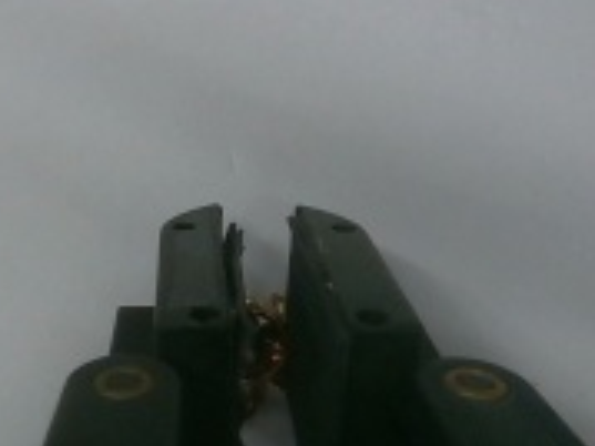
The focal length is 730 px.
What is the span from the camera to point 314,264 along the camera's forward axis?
0.279 feet

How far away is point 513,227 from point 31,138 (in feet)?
0.275

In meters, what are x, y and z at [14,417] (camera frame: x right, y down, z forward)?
(-0.044, 0.030, 0.107)

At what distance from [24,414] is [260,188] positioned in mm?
53

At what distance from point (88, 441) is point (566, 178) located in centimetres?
9.6

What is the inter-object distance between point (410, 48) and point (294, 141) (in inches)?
1.12

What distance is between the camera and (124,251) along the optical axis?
0.388ft

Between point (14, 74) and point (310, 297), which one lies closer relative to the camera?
point (310, 297)

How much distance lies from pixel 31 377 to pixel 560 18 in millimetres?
112

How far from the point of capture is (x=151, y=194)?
0.122 meters

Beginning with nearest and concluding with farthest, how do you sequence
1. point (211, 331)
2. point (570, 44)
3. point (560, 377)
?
point (211, 331)
point (560, 377)
point (570, 44)

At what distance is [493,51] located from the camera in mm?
136

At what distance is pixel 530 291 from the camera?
120 millimetres

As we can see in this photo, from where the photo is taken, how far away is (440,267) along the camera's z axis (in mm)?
120

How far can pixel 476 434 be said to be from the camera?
2.48 inches

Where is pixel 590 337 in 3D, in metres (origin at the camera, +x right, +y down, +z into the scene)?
(0.044, 0.017, 0.117)

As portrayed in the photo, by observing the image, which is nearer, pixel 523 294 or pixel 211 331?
pixel 211 331

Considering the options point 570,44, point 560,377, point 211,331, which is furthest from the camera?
point 570,44

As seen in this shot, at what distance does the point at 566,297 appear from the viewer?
120 mm

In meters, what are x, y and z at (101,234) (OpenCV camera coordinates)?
(-0.033, 0.002, 0.119)

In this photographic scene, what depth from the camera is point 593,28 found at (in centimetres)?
13.9
